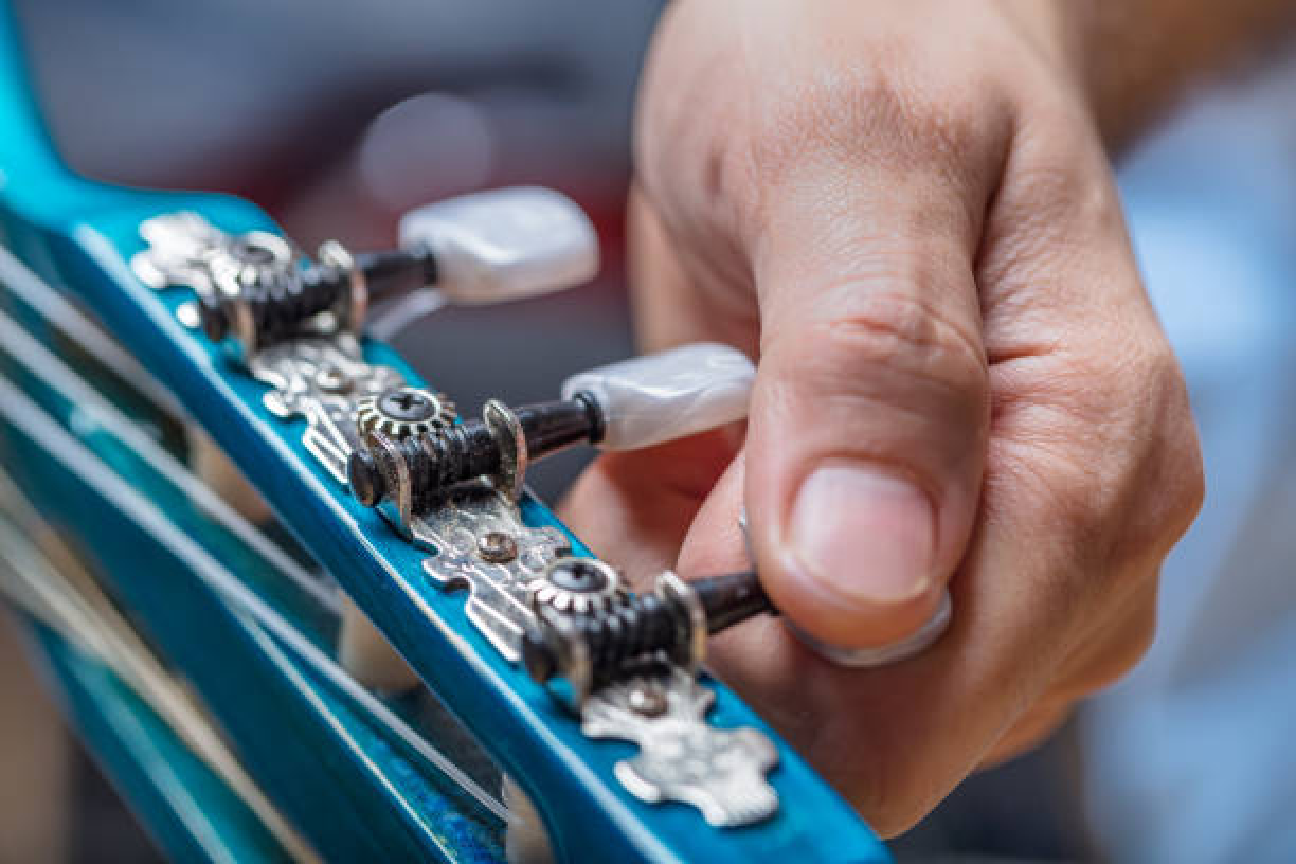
Q1. Is the metal hardware located at (462, 500) more than 0.97 cm in width? (yes/no)
A1. Yes.

Q2. width of the guitar tuning peg located at (409, 272) in centimeters?
A2. 1.2 cm.

Q3. Depth estimate for the metal hardware located at (462, 500), please. (Unit: centimeters)
A3. 22.3 cm.

Q4. What does the white tuner button located at (505, 244) measure across in centimeters?
A4. 1.5 cm.

Q5. Okay, and how long is the guitar tuning peg located at (409, 272) in centimeters?
A5. 5.9 cm.

Q6. From this vantage point, how far off is the guitar tuning peg located at (409, 272) in centimeters?
A6. 26.8 cm.

Q7. Please estimate the real-world length of the white tuner button located at (505, 244), taking its longest visible dimension. (Unit: centimeters)
A7. 2.6 cm.

